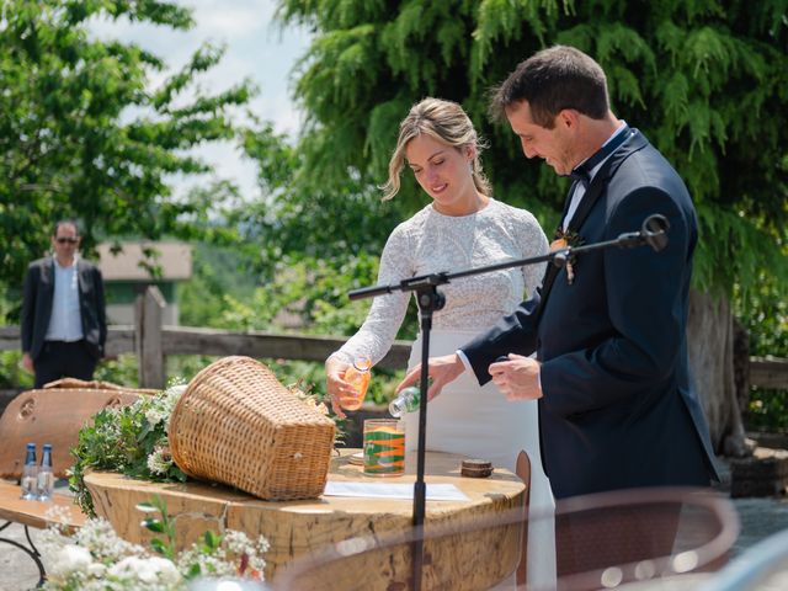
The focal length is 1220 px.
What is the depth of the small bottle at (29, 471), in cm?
534.0
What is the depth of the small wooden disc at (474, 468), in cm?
356.8
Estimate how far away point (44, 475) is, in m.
5.31
